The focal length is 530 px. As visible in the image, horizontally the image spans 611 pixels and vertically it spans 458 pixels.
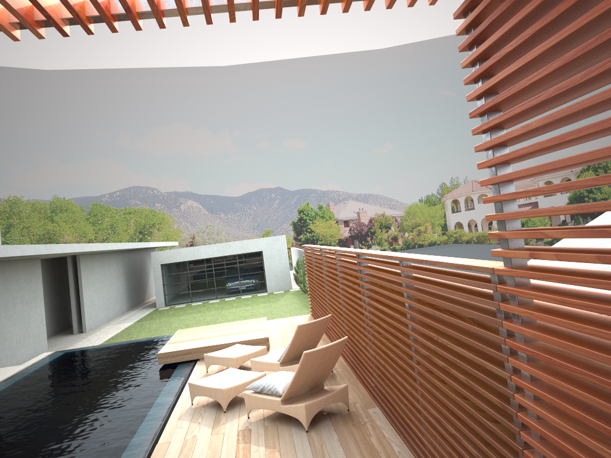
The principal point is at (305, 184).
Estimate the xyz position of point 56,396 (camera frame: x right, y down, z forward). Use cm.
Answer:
(-392, 333, 830)

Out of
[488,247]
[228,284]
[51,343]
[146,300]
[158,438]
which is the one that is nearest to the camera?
[158,438]

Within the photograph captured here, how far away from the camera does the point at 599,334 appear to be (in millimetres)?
1800

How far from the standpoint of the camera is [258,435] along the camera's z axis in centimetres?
552

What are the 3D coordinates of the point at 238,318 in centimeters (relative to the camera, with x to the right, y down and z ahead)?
(-236, 473, 1869)

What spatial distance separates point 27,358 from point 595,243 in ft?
50.6

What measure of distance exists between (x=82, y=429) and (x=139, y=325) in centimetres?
1436

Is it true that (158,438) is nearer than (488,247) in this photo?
Yes

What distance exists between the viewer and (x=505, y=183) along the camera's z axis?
2.48 m

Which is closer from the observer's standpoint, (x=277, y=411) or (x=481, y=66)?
(x=481, y=66)

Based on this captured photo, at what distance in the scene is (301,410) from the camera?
5450mm

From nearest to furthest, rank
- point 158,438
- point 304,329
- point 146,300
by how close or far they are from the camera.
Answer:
point 158,438 → point 304,329 → point 146,300

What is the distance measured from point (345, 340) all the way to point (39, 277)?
45.1ft

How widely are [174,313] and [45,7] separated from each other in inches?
864

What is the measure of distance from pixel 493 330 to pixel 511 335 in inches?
6.2

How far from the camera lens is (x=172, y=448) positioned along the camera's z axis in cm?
546

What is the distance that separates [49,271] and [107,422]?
53.5ft

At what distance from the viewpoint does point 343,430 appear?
5.33m

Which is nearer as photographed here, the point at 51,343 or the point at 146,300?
the point at 51,343

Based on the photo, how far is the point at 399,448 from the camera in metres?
4.74

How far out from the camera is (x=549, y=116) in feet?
6.37

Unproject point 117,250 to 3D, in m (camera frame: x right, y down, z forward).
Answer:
(-7.92, 2.75, 22.19)

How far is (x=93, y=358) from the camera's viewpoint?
11165 millimetres
